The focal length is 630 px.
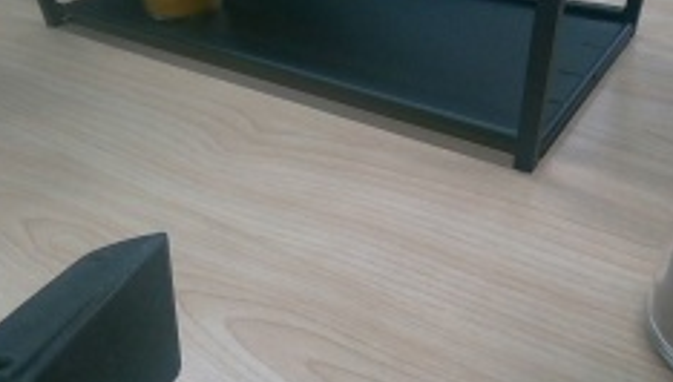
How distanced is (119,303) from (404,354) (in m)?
0.166

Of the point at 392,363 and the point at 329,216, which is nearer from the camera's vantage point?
the point at 392,363

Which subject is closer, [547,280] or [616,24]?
[547,280]

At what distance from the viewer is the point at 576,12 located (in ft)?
1.496

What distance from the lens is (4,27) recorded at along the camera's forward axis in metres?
0.514

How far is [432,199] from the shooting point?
0.985ft

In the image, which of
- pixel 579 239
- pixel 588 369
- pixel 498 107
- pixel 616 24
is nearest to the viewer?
pixel 588 369

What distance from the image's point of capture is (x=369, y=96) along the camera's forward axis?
36.1 centimetres

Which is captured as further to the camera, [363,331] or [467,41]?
[467,41]

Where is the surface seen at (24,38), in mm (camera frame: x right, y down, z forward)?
(-232, -113, 490)

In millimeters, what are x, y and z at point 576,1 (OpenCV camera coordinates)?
(184, -145, 472)

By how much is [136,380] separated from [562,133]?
308mm

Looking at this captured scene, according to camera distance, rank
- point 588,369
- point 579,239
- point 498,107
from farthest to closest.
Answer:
point 498,107, point 579,239, point 588,369

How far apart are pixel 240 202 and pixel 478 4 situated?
0.910 ft

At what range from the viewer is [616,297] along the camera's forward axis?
0.243 m

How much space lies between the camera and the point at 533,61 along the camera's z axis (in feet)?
0.897

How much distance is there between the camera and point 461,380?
0.714 feet

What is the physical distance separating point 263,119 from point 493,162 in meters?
0.136

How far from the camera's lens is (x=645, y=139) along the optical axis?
0.334 metres

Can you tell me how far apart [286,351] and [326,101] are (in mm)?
189

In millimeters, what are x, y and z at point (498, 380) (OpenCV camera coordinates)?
(58, 68, 216)

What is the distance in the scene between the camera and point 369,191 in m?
0.309

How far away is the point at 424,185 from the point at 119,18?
29.2 centimetres
